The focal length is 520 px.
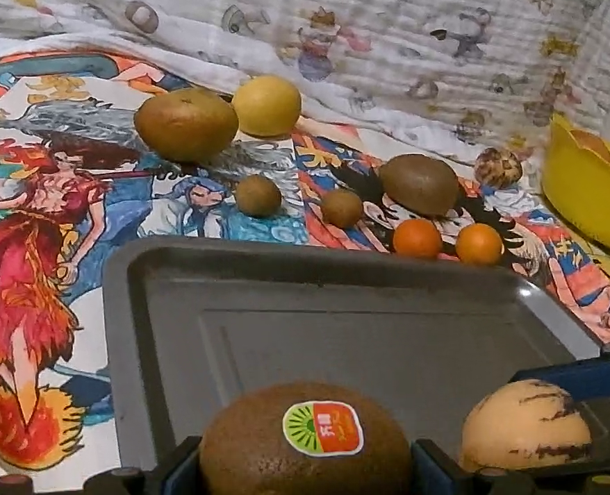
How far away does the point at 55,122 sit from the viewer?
35.6 centimetres

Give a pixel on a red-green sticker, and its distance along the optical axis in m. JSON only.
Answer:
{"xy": [324, 429], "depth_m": 0.122}

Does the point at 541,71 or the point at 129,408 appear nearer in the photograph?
the point at 129,408

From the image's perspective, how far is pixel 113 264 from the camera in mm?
232

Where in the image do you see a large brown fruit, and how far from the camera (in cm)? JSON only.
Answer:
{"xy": [187, 124], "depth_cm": 34.4}

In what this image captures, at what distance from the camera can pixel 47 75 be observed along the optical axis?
16.05 inches

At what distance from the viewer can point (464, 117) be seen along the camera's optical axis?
23.50 inches

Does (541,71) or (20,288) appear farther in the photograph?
(541,71)

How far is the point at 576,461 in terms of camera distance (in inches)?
6.31

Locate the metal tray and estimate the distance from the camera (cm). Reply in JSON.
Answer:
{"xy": [374, 329], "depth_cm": 27.6}

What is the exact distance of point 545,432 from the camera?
16.5 cm

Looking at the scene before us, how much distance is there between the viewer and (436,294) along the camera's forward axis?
327 millimetres

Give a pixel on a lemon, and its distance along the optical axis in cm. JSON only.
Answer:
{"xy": [267, 105], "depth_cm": 43.7}

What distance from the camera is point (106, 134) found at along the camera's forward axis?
0.371m

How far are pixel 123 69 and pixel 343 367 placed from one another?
1.242 feet

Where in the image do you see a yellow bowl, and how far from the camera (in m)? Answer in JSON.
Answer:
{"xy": [607, 197], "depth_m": 0.501}

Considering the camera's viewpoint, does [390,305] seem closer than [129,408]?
No

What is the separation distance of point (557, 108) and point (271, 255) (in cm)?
52.2

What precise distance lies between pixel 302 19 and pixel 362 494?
48.2 cm

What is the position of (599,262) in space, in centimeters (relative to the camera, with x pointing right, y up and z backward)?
(32.8, -0.6, -50.7)

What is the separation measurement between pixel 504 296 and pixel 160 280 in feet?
0.795

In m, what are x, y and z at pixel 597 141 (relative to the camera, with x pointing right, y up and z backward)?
(0.341, 0.136, -0.530)
